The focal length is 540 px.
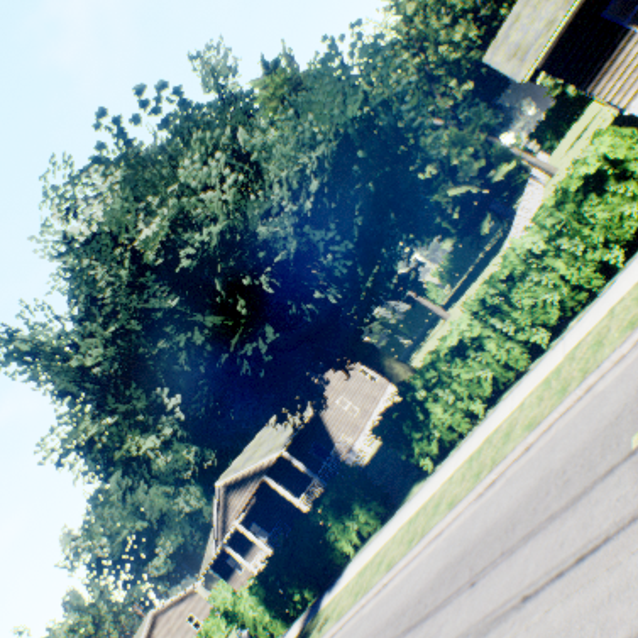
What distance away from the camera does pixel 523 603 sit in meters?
7.54

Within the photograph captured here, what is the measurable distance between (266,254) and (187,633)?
51.8 m

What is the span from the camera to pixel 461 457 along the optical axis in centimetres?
1452

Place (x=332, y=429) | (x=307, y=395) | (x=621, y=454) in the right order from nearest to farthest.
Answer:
(x=621, y=454) → (x=307, y=395) → (x=332, y=429)

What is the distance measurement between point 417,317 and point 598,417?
6788 cm

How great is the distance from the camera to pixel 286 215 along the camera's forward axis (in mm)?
11889

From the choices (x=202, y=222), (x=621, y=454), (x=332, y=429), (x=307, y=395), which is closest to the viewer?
(x=621, y=454)

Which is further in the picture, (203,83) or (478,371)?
(203,83)

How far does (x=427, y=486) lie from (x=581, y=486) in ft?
25.9

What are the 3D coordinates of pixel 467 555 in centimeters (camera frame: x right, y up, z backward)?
(253, -417, -1023)

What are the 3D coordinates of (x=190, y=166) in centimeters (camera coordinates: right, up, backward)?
(-327, 384, -1314)

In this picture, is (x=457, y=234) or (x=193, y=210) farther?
(x=457, y=234)

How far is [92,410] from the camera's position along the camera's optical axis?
1461 centimetres

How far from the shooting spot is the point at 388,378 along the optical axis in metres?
17.9

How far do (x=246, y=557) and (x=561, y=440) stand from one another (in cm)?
3905

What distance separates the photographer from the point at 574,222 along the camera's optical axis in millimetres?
12954

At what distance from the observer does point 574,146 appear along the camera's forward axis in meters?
43.9

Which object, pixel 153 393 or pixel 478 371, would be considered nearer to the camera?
pixel 153 393

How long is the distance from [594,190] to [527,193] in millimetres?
28453

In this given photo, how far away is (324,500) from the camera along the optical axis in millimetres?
18091

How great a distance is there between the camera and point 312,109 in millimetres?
12655

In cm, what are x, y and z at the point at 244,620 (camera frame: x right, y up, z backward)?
(-316, -1220, -2209)

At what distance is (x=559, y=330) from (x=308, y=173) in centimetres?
730
